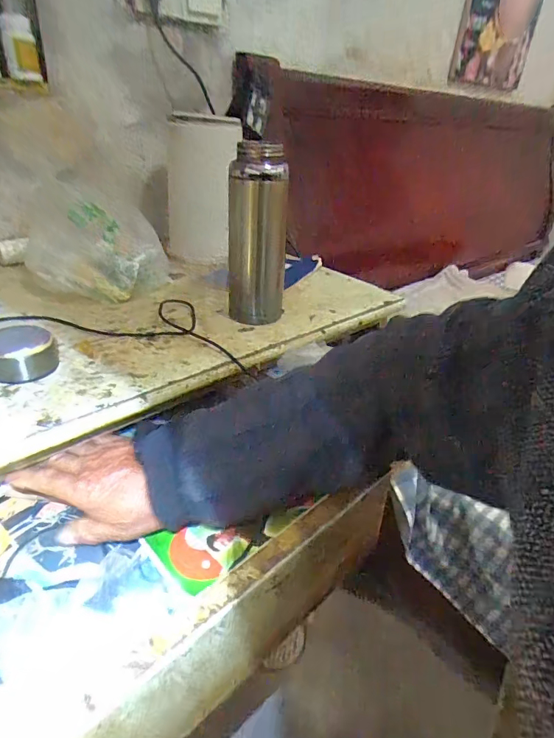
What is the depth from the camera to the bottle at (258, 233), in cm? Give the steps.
Edges: (258, 141), (258, 326)
Real size parallel to the image plane ≈ 23.9 cm
Size in pixels = 326 − 141 = 185 px
Focal length ≈ 440 px
Depth = focal length × real size ÷ size in pixels = 440 × 23.9 ÷ 185 = 56.8 cm
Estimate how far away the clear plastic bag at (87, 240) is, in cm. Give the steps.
Edges: (24, 260), (168, 260)
Real size parallel to the image plane ≈ 20.9 cm
Size in pixels = 168 − 24 = 144 px
Depth = focal length × real size ÷ size in pixels = 440 × 20.9 ÷ 144 = 63.9 cm
